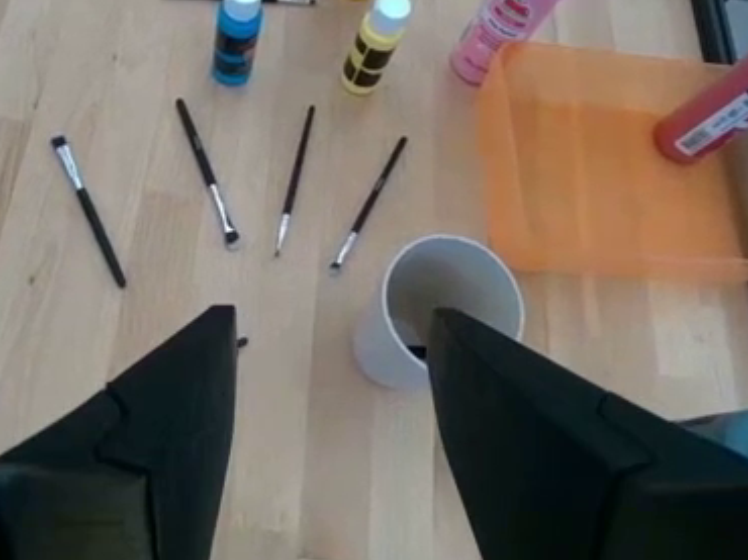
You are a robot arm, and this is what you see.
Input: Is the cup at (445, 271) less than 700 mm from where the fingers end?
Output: yes
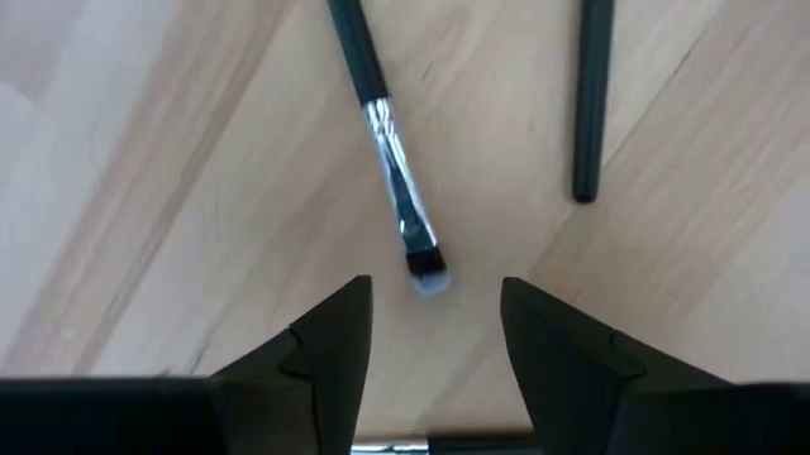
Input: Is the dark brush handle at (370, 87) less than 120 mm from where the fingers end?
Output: yes
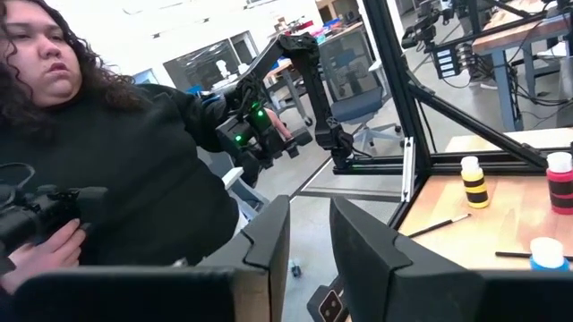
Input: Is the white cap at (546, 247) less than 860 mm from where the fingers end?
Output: yes
